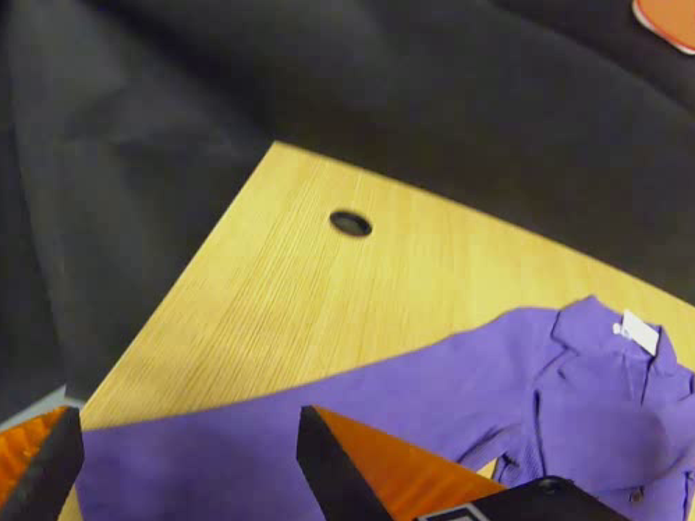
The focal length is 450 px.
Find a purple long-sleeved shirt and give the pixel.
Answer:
(589, 406)

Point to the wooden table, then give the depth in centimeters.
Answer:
[300,294], 45.9 centimeters

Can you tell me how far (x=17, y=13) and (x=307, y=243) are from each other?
0.596m

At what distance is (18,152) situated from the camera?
22.66 inches

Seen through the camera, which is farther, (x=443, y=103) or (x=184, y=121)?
(x=184, y=121)

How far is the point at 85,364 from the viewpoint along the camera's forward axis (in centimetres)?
90.3

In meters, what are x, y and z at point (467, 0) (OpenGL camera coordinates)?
(0.185, 0.351, -0.464)

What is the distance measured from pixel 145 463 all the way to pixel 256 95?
0.585 metres

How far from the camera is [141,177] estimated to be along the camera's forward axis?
2.353 feet

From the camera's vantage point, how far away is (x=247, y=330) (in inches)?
15.71

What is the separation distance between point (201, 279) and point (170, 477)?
23.0 cm

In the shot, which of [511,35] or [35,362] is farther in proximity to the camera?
[35,362]

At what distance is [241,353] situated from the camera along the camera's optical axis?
37.8 cm

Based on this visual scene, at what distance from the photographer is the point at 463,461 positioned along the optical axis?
1.165ft

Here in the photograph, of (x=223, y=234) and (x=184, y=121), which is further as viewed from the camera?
(x=184, y=121)

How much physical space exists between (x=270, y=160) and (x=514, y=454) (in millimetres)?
556

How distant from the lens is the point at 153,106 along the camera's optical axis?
25.57 inches

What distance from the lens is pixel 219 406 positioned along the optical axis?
32.8cm

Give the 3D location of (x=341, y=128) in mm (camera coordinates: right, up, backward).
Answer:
(0, 224, -657)
